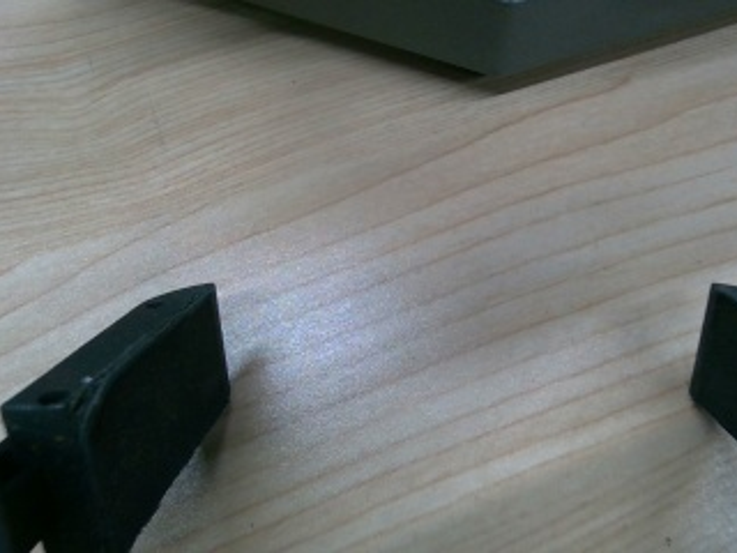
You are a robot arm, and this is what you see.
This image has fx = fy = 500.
the point at 33,42 z distance from camera (centimeters): 19.7
the point at 436,443 distance from the point at 694,226 (centimeters): 9.8
further back: the point at 678,31 or the point at 678,351: point at 678,31
